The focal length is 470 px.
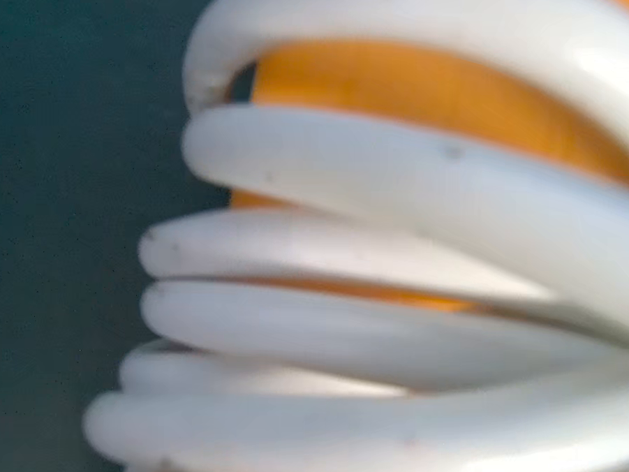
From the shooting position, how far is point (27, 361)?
0.320 feet

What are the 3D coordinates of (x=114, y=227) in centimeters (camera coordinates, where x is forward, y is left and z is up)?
(10.3, 4.4, 0.1)

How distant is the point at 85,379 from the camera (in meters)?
0.099

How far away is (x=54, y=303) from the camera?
99 millimetres

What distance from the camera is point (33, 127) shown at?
0.101 metres

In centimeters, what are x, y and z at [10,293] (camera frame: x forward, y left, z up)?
(9.8, 6.6, -1.2)

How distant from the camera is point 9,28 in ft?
0.334

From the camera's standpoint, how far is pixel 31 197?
100 millimetres

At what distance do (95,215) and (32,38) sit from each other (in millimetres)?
36

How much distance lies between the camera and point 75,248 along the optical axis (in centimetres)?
10.1

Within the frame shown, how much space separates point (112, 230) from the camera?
0.102 meters
